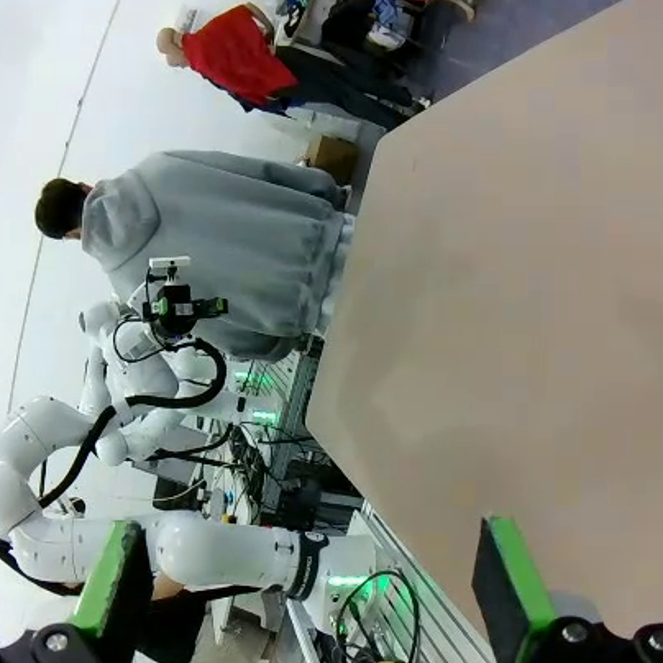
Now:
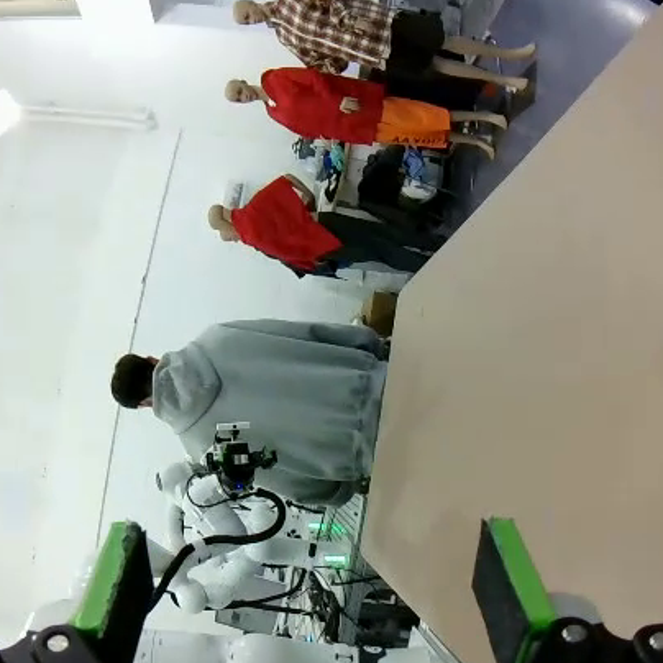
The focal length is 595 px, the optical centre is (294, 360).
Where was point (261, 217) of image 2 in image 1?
[214, 45]
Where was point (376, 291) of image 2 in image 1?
[324, 135]
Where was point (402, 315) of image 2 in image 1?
[382, 167]
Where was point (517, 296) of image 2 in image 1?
[571, 175]
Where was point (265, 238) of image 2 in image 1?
[215, 67]
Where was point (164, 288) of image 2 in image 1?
[102, 112]
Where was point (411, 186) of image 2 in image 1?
[379, 32]
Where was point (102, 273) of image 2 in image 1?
[37, 93]
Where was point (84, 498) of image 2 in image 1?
[3, 330]
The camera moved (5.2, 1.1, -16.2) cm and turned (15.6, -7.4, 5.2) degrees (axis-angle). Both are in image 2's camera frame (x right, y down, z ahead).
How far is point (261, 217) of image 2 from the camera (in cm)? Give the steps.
Same point in image 1: (214, 45)
Lens distortion: too large to triangulate
Depth ≈ 331.2 cm
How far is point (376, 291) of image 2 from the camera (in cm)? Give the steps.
Same point in image 1: (324, 135)
Lens distortion: too large to triangulate
Depth ≈ 476.8 cm
